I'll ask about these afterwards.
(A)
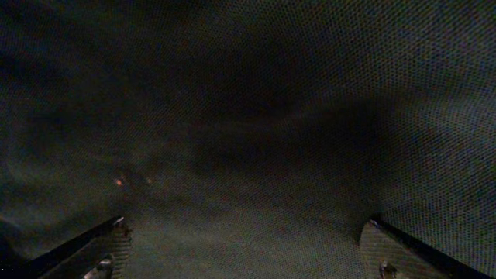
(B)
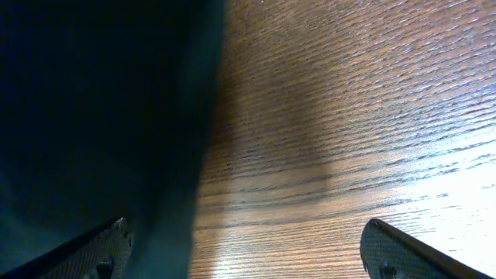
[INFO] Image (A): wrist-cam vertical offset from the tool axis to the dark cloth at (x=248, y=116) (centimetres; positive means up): 3.9
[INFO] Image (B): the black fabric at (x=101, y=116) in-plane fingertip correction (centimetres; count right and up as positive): (-9.4, 1.7)
